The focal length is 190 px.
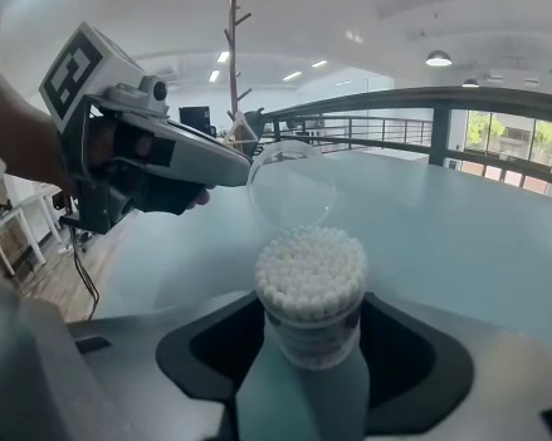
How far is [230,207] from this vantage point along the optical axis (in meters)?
0.360

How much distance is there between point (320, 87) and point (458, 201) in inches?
215.27

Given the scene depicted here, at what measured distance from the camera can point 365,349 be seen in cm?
8.0

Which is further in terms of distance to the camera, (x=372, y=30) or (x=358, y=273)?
(x=372, y=30)

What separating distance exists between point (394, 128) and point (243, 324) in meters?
5.428

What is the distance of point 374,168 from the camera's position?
19.55 inches

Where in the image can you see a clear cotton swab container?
(311,297)

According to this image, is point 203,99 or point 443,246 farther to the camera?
point 203,99

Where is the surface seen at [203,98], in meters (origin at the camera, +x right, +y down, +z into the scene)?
(-2.160, -3.301, 4.667)

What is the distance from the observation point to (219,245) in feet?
0.832

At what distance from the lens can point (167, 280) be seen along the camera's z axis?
7.88 inches

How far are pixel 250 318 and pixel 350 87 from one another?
572.2 centimetres

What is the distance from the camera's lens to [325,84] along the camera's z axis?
14.015 ft

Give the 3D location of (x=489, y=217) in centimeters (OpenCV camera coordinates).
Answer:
(34.4, 0.6, 19.2)

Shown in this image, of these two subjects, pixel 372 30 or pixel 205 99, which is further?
pixel 205 99

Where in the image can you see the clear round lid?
(287, 185)

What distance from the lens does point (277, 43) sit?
9.376ft

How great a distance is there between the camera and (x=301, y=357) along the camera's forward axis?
100 millimetres

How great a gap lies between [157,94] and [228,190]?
0.328m
